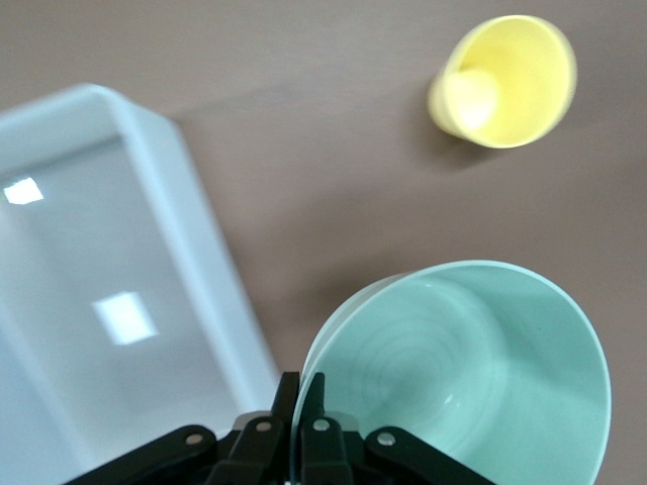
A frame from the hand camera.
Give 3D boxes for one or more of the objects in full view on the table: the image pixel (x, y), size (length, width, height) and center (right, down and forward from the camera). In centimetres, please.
- yellow cup: [511, 80]; [7.9, 7.4, 6.8]; [12.3, -10.9, 28.0] cm

